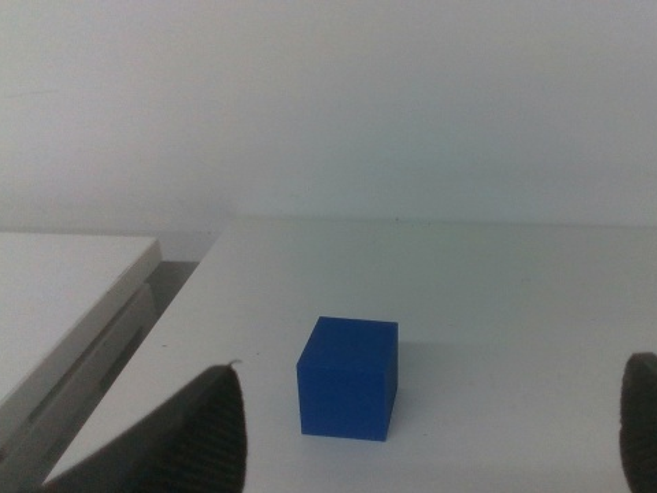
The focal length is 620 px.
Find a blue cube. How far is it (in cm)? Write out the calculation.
Location: (346, 380)
Edges: (343, 437), (351, 319)
Apparent size = sqrt((351 - 343)**2 + (437 - 319)**2) = 118 px
Real size ~ 6.9 cm
Distance from the camera = focal length * real size / apparent size = 620 * 6.9 / 118 = 36.3 cm
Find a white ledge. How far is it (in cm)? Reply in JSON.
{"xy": [43, 315], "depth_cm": 48.3}
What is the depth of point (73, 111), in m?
0.61
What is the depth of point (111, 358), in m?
0.52
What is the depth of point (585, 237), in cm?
61.7
